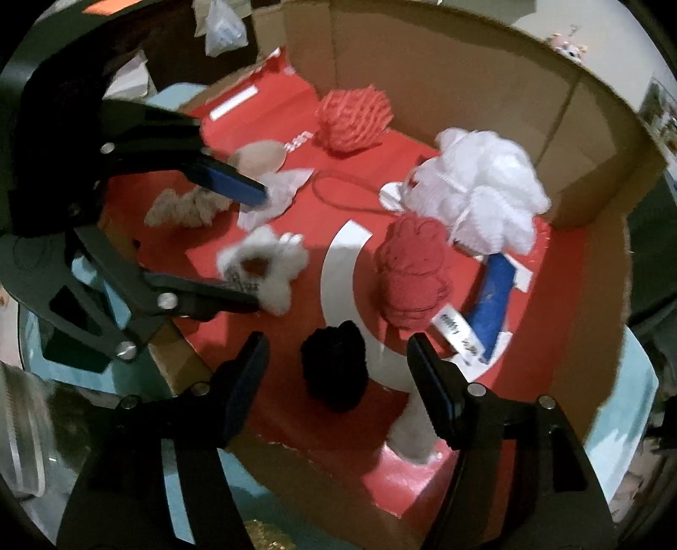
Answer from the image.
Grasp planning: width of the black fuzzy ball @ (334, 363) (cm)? 3.0 centimetres
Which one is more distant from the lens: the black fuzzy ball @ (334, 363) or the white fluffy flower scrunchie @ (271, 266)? the white fluffy flower scrunchie
